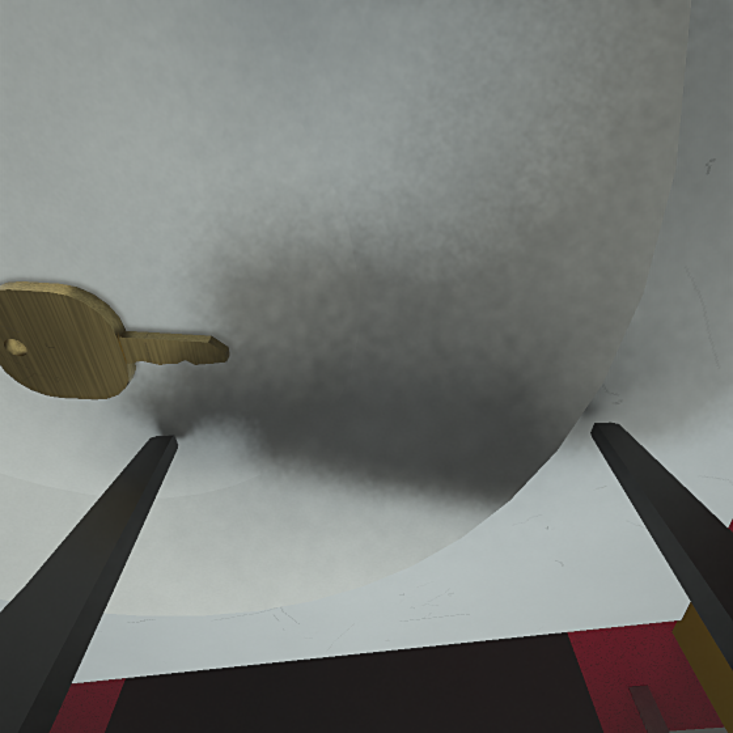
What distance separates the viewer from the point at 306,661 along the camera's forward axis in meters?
0.477

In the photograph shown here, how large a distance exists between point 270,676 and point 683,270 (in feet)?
1.895

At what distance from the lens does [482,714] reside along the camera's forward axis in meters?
0.403

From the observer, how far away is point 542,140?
0.173 feet

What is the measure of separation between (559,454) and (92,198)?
117mm

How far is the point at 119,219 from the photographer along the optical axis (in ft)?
0.220

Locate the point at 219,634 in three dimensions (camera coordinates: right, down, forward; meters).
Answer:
(-0.064, 0.116, 0.175)

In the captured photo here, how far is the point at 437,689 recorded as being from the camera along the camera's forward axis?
0.427 meters

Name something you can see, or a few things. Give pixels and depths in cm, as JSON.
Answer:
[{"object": "plate", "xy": [334, 262], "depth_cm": 7.2}, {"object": "key", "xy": [83, 343], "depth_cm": 7.7}]

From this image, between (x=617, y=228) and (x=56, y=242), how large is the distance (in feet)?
0.294

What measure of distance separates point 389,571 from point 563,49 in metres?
0.116

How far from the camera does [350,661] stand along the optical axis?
0.466m

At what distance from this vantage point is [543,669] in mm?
419

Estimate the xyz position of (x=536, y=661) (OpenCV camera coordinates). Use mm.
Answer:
(179, 311, 426)

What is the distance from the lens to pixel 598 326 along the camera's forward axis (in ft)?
0.219
